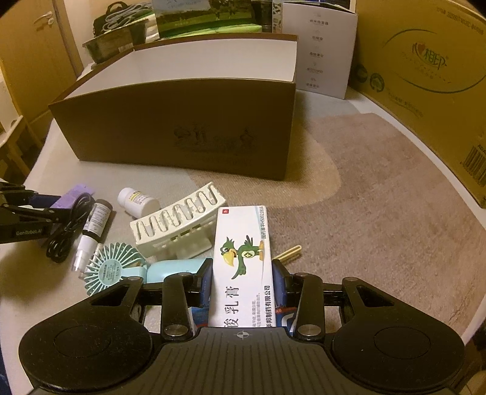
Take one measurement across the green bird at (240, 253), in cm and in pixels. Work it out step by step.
True span ~ 2.6 cm
Endpoints: (224, 260), (262, 245)
Span in pixels = sqrt((262 - 224)**2 + (260 - 245)**2) = 41 px
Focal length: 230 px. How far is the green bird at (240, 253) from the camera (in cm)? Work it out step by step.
Distance from the camera = focal length * true span / span in pixels = 230 * 2.6 / 41 = 14.6 cm
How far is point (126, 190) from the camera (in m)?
0.230
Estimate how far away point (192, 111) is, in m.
0.203
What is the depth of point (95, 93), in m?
0.194
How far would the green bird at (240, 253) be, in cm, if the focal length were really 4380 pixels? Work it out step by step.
Distance from the camera = focal length * true span / span in pixels = 4380 * 2.6 / 41 = 277.8 cm
